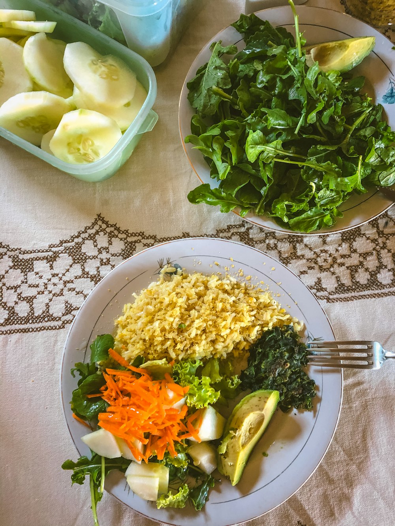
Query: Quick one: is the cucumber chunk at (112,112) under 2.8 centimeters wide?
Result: No
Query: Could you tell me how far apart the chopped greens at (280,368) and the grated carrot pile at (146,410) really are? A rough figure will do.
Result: 12 centimeters or so.
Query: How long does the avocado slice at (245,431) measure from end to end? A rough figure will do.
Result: close to 8 centimeters
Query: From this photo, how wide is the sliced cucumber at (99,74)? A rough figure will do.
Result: My estimate is 4 centimeters.
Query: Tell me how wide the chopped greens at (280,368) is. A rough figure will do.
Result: My estimate is 6 centimeters.
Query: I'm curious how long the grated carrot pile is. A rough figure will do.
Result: Somewhere around 10 centimeters.
